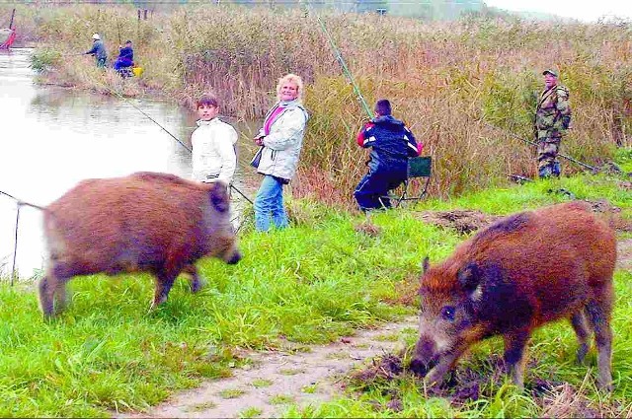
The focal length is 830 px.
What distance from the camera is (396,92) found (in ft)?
45.8

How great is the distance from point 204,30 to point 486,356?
60.3 ft

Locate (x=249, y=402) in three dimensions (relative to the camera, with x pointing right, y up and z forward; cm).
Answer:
(-39, -113, 484)

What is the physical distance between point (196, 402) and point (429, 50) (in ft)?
48.5

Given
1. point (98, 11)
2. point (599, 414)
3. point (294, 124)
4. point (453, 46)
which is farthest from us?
point (98, 11)

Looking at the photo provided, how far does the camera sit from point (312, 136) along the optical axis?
12.9 m

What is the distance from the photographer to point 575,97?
16.8 metres

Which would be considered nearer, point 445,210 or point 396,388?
point 396,388

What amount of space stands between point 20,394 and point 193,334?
1.48 metres

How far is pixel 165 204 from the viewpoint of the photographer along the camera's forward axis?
6.16 m

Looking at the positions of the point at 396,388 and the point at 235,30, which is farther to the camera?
the point at 235,30

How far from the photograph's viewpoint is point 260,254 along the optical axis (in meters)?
7.71

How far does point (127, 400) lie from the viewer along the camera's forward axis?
470 cm

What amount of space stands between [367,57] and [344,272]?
390 inches

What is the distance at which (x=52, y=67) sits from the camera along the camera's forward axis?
3195 cm

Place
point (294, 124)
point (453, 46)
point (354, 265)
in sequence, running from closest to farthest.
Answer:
point (354, 265) → point (294, 124) → point (453, 46)

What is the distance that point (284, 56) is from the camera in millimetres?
20203

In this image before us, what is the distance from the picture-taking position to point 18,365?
488 centimetres

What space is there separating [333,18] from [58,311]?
17011 mm

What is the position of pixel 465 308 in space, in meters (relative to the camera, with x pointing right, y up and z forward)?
(0.87, -0.57, 4.83)

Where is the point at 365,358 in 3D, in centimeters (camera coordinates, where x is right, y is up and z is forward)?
(34, -101, 564)

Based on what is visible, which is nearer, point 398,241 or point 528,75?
point 398,241

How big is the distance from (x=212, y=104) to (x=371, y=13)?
1826cm
